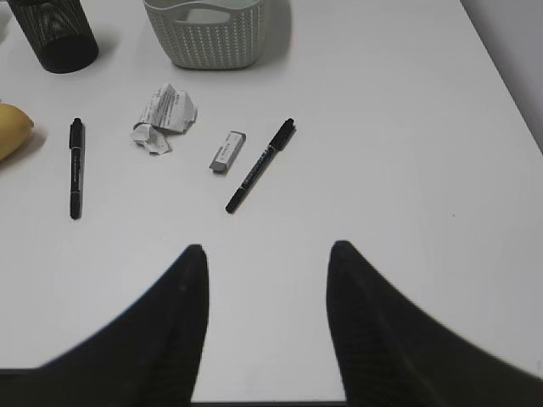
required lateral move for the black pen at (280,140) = right
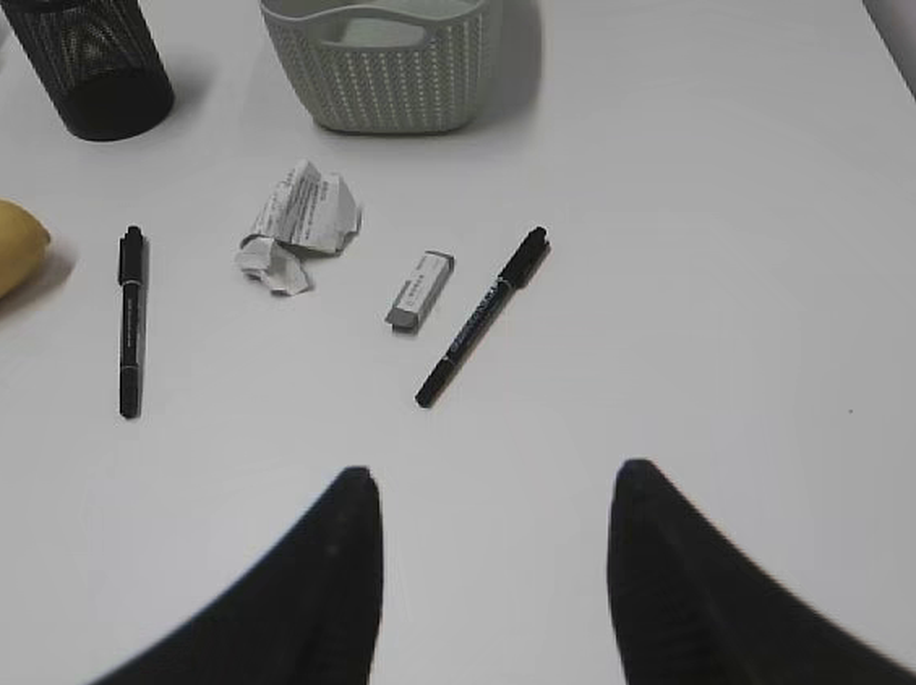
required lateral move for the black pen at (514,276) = right
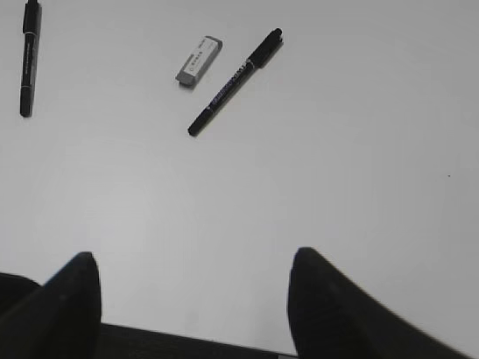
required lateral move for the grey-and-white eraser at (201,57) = right
